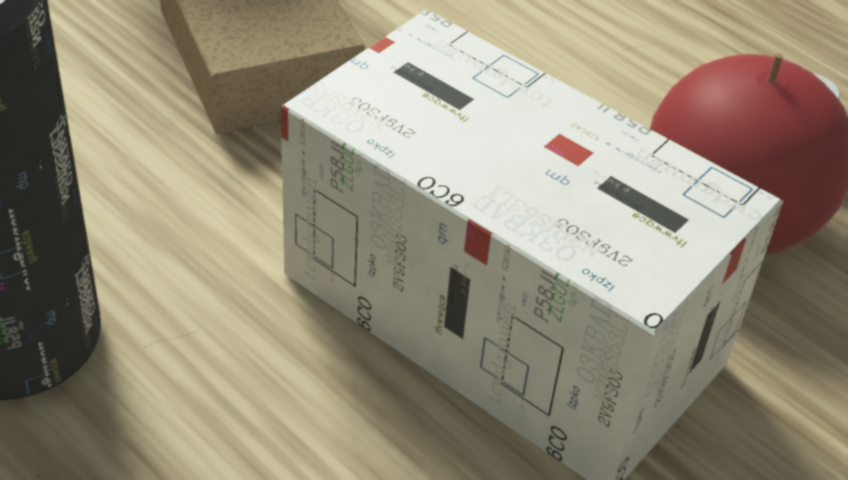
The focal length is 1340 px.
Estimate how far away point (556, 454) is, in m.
0.39
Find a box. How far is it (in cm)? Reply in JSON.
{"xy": [520, 240], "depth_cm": 35.5}
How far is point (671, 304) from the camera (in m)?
0.34
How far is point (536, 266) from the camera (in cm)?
35.1
